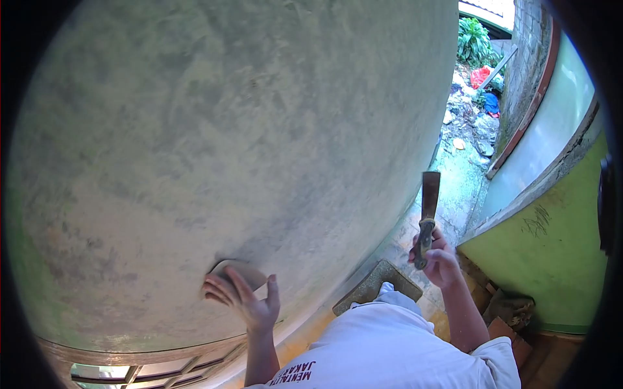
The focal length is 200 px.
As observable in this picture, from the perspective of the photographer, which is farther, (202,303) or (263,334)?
(263,334)

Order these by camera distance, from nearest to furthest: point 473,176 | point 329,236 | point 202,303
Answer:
point 202,303 < point 329,236 < point 473,176

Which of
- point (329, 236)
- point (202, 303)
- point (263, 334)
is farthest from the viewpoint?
point (329, 236)

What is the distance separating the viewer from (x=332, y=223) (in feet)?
1.564

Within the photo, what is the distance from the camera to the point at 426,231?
1.024ft

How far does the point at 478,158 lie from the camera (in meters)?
1.532

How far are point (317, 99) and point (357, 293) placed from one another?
133.5 cm

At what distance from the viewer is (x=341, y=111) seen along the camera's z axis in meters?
0.245

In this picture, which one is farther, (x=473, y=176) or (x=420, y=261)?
(x=473, y=176)

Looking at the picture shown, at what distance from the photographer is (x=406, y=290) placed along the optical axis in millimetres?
1208

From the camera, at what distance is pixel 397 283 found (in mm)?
1239

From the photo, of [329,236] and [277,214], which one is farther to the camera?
[329,236]

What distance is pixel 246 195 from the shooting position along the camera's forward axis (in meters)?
0.221

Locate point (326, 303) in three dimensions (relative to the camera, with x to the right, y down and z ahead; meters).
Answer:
(0.150, 0.877, 1.609)

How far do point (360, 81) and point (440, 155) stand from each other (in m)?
2.069

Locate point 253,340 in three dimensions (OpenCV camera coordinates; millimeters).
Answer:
(-108, 263, 309)

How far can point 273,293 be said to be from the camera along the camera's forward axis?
1.050ft

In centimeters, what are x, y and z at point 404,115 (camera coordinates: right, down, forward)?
(22.8, -21.2, 40.3)

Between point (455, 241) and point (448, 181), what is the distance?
24.71 inches

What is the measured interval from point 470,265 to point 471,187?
774mm

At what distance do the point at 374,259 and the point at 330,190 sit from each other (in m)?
1.473

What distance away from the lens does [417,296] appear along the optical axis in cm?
115.4

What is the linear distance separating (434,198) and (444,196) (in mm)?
1713
